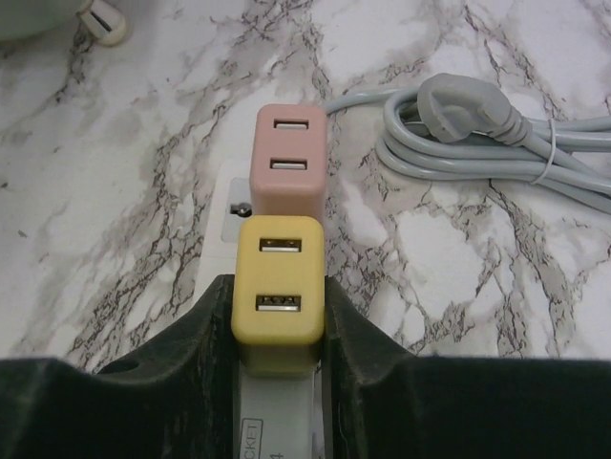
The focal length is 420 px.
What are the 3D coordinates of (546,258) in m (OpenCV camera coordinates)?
(0.122, 0.015, 0.211)

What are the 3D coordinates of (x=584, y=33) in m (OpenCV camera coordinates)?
(0.204, -0.143, 0.305)

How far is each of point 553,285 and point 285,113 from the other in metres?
0.157

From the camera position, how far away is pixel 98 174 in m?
0.226

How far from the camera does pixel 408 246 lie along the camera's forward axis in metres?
0.212

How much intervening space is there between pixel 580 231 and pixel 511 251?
0.139ft

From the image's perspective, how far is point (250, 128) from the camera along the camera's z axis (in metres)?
0.246

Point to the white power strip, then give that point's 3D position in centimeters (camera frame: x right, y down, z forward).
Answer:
(226, 205), at (-4.2, -1.3, 21.9)

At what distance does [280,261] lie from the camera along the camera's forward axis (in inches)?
4.66

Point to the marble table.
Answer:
[33, 191]

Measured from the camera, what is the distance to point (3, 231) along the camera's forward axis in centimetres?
20.6

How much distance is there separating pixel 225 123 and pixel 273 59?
0.065 meters

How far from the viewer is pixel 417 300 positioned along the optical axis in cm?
19.7

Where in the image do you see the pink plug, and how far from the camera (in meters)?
(290, 161), 0.138 meters

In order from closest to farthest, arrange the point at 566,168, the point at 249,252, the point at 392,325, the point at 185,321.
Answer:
the point at 185,321
the point at 249,252
the point at 392,325
the point at 566,168

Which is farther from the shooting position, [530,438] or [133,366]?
[133,366]

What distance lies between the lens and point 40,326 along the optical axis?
183mm

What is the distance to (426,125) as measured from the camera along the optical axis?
0.683 feet

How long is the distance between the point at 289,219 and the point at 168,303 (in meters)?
0.097

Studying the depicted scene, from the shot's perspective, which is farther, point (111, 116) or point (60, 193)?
point (111, 116)

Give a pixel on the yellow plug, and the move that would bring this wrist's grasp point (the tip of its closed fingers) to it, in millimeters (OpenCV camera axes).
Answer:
[278,288], offset (1, -4, -35)
